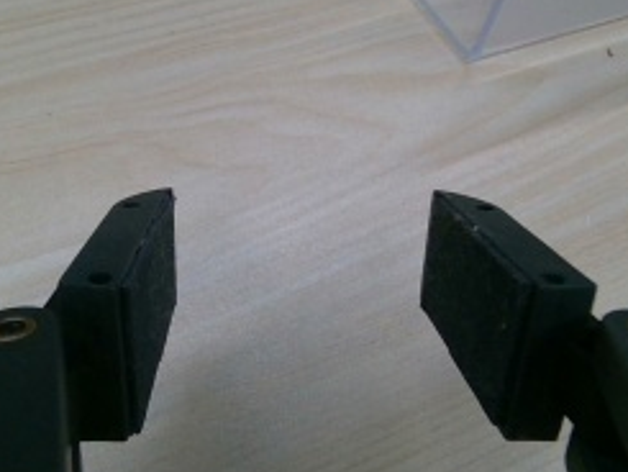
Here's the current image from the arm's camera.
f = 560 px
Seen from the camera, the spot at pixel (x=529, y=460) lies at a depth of 12.1 centimetres.
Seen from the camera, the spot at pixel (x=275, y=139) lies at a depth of 15.8 centimetres.
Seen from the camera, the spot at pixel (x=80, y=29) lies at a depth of 17.2 centimetres.
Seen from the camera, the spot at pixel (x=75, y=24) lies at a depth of 17.3 centimetres.
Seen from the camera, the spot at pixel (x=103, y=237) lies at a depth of 8.3 centimetres.
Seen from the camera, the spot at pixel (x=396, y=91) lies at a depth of 17.2 centimetres.
